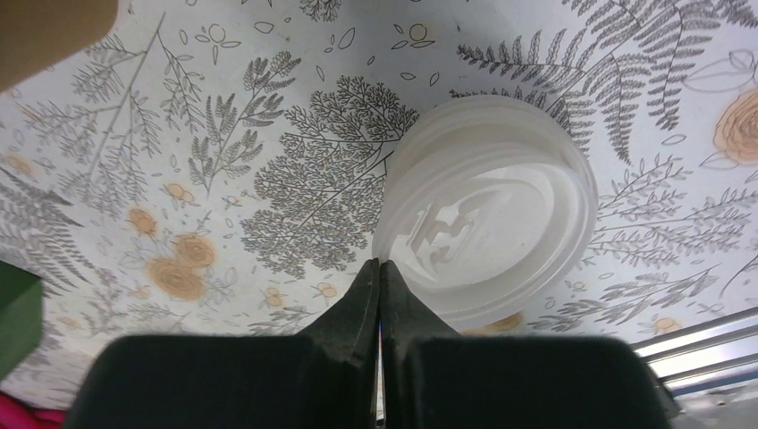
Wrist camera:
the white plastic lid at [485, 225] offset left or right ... 4 cm right
